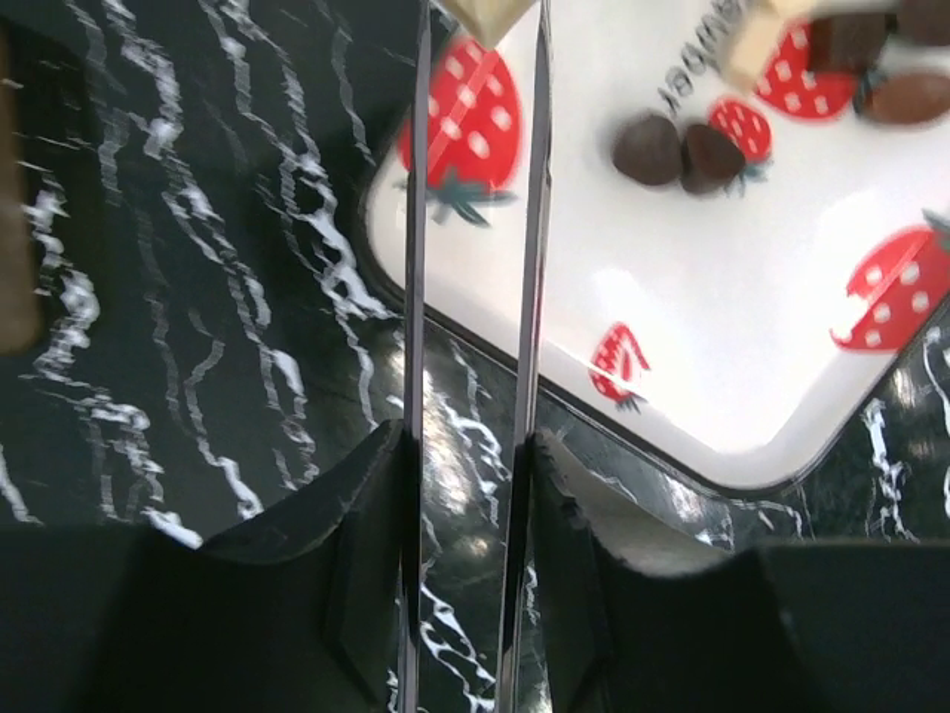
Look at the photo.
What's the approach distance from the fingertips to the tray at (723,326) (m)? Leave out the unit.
0.121
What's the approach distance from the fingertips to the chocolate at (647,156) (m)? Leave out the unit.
0.160
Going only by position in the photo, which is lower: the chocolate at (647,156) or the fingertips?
the fingertips
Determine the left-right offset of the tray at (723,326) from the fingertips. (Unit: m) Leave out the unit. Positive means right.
0.125
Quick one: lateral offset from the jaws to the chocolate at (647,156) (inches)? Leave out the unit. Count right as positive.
3.1
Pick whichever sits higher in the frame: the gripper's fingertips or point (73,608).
the gripper's fingertips
